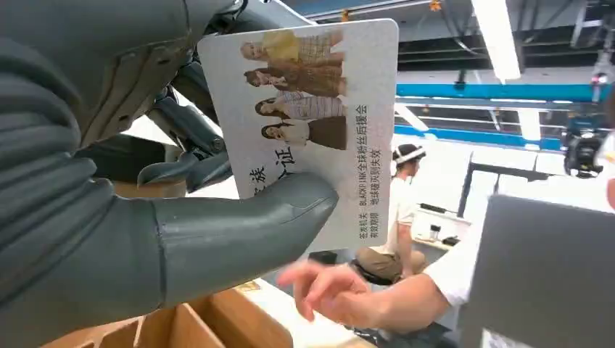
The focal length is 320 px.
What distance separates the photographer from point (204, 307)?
280 mm

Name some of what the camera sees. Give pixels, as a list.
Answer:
- white card (327, 109)
